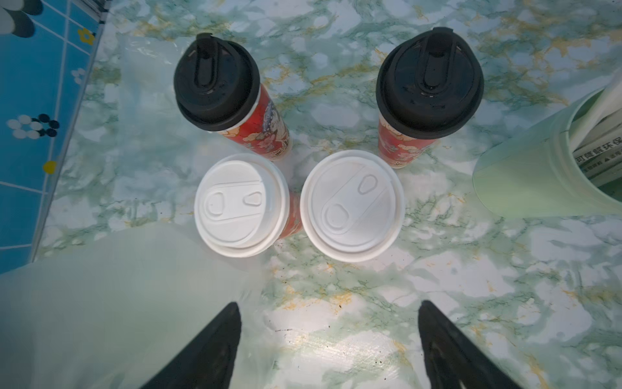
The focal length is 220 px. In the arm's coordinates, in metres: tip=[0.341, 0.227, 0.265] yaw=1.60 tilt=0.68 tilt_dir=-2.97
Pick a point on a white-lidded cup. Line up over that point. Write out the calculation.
White-lidded cup: pixel (353, 203)
Where the gripper would land: (342, 260)
Error right in the image ≈ 0.016 m
Error up in the image ≈ 0.057 m
Image right, in the arm's axes = (cos(yaw), sin(yaw)) = (cos(1.60), sin(1.60)) = (-0.029, 1.000)
Image up, in the arm's axes = (-sin(yaw), cos(yaw)) = (-1.000, -0.029)
Move = error right × image right + error up × image up = 0.016 × (-0.029, 1.000) + 0.057 × (-1.000, -0.029) = (-0.057, 0.014) m
Goal = tip + move = (0.341, 0.227) + (-0.057, 0.014) = (0.284, 0.241) m
Distance to move = √((-0.057)² + 0.014²) = 0.059 m
Already lined up (within 0.02 m)? 0.059 ≥ 0.02, so no
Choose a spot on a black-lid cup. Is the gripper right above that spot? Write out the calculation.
Black-lid cup: pixel (431, 77)
Where the gripper would land: (342, 260)
Error right in the image ≈ 0.080 m
Error up in the image ≈ 0.152 m
Image right, in the arm's axes = (cos(yaw), sin(yaw)) = (cos(1.60), sin(1.60)) = (-0.029, 1.000)
Image up, in the arm's axes = (-sin(yaw), cos(yaw)) = (-1.000, -0.029)
Move = error right × image right + error up × image up = 0.080 × (-0.029, 1.000) + 0.152 × (-1.000, -0.029) = (-0.154, 0.076) m
Goal = tip + move = (0.341, 0.227) + (-0.154, 0.076) = (0.187, 0.303) m
Distance to move = √((-0.154)² + 0.076²) = 0.172 m
Lined up (within 0.02 m)? 0.172 ≥ 0.02, so no
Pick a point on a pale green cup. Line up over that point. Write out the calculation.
Pale green cup: pixel (530, 181)
Where the gripper would land: (342, 260)
Error right in the image ≈ 0.205 m
Error up in the image ≈ 0.087 m
Image right, in the arm's axes = (cos(yaw), sin(yaw)) = (cos(1.60), sin(1.60)) = (-0.029, 1.000)
Image up, in the arm's axes = (-sin(yaw), cos(yaw)) = (-1.000, -0.029)
Move = error right × image right + error up × image up = 0.205 × (-0.029, 1.000) + 0.087 × (-1.000, -0.029) = (-0.093, 0.202) m
Goal = tip + move = (0.341, 0.227) + (-0.093, 0.202) = (0.248, 0.429) m
Distance to move = √((-0.093)² + 0.202²) = 0.222 m
Already lined up (within 0.02 m)? 0.222 ≥ 0.02, so no
